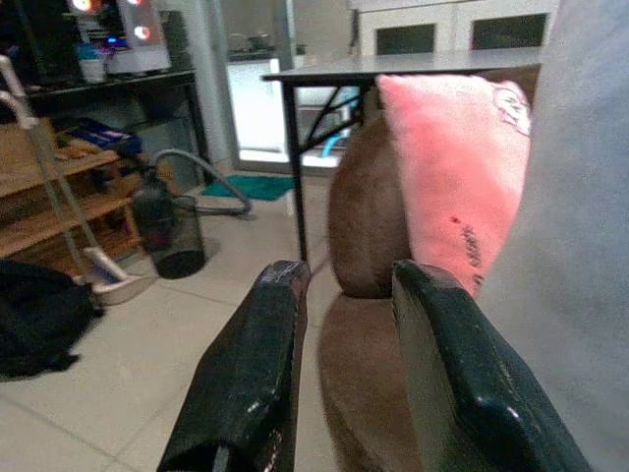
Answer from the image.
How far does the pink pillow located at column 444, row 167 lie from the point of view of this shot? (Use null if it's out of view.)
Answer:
57.1 cm
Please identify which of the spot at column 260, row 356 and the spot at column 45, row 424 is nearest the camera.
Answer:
The spot at column 260, row 356
